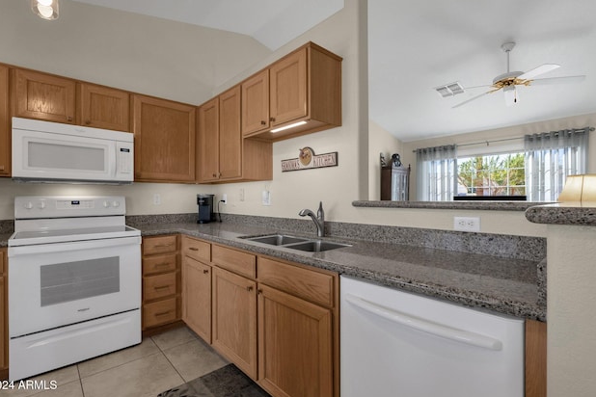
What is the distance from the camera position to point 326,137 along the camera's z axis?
2106 mm

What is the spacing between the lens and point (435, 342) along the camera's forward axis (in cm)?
91

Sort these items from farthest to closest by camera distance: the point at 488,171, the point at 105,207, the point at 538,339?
1. the point at 488,171
2. the point at 105,207
3. the point at 538,339

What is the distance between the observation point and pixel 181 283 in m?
2.52

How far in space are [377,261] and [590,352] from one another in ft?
2.19

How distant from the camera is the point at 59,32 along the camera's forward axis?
98.6 inches

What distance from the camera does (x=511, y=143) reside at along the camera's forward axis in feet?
17.7

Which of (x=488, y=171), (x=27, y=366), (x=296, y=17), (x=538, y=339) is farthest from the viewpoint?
(x=488, y=171)

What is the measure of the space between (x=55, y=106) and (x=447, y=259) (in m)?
2.90

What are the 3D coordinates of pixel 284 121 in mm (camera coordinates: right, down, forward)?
(-89, -522, 1967)

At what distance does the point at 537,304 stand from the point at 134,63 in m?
3.50

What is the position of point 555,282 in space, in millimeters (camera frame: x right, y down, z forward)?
(607, 199, 686)

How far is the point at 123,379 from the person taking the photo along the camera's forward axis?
1.86 m

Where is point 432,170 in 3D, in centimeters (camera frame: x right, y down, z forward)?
(292, -62, 631)

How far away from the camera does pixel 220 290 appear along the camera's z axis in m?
1.97

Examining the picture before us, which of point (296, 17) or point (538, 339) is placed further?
point (296, 17)

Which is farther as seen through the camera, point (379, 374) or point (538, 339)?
point (379, 374)

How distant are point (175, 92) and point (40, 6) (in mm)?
1782

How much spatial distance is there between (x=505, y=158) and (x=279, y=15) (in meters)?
4.99

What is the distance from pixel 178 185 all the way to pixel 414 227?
8.27ft

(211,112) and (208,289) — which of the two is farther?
(211,112)

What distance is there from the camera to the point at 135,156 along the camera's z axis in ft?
8.60

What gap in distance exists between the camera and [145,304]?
2352 millimetres
